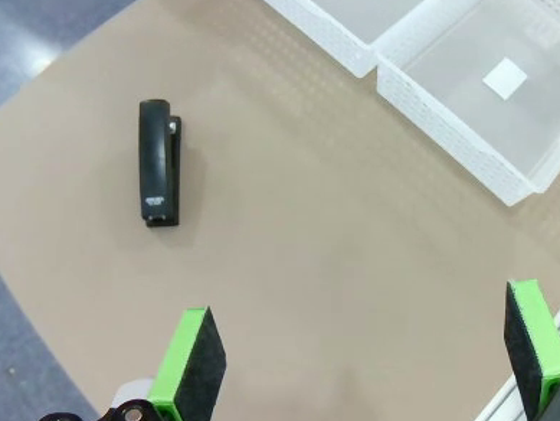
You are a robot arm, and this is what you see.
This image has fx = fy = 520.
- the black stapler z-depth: 48 centimeters
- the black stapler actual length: 12 centimeters
